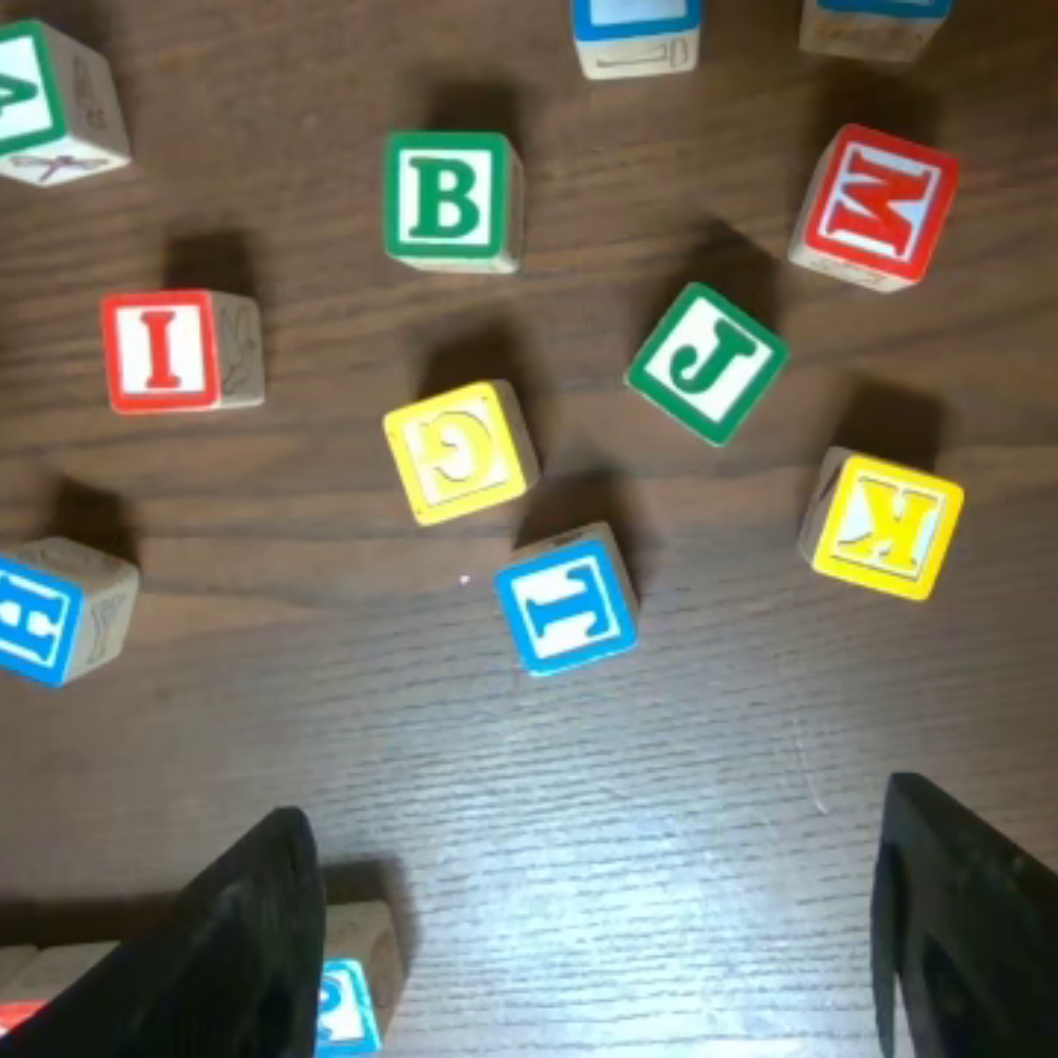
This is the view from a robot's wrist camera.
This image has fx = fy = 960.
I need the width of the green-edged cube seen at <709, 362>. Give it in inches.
Around 1.2 in.
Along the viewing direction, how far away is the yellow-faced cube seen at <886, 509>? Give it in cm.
Around 23.4 cm.
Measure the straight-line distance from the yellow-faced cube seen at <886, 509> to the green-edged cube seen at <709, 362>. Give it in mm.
Around 56 mm.
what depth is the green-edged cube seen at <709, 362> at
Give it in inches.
Around 9.2 in.
